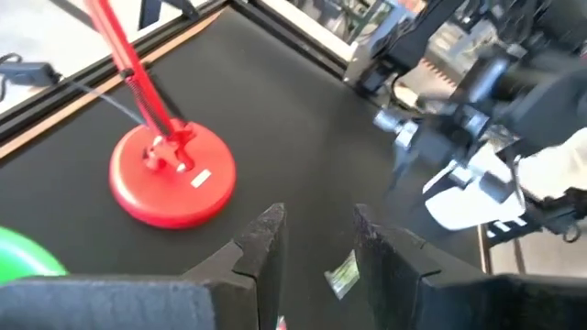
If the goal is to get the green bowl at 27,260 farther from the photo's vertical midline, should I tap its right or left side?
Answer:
Right
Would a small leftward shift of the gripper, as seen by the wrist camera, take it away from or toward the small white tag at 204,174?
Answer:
Toward
